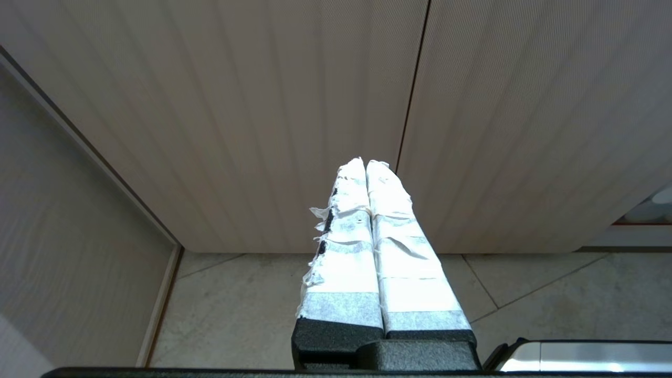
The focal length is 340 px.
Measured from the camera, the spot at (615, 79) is 14.1 in away.
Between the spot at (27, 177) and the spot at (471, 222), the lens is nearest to the spot at (27, 177).
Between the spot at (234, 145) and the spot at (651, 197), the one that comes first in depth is the spot at (234, 145).
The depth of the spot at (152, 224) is 27.0 in.
